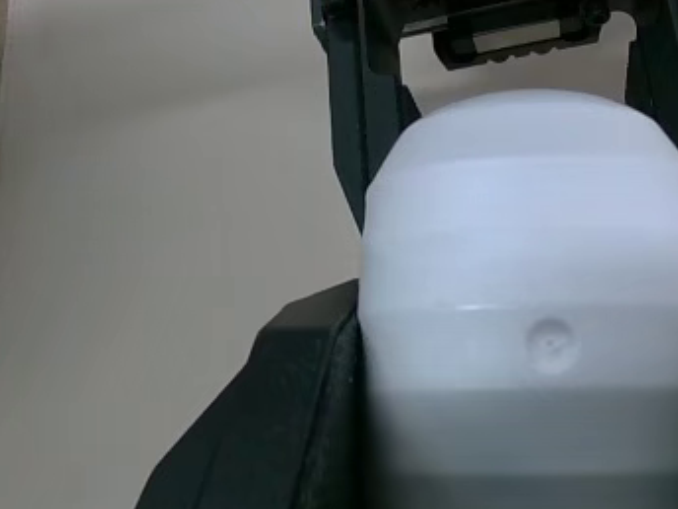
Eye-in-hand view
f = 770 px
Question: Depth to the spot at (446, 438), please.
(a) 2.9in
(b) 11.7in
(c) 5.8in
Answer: (a) 2.9in

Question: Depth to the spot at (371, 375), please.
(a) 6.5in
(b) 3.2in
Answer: (b) 3.2in

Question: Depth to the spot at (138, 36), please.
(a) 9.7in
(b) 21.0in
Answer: (a) 9.7in

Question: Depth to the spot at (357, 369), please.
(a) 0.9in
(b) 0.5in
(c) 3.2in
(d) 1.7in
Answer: (c) 3.2in

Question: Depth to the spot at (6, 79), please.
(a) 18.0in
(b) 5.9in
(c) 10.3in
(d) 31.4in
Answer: (c) 10.3in

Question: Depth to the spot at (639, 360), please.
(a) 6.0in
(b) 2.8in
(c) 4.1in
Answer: (b) 2.8in

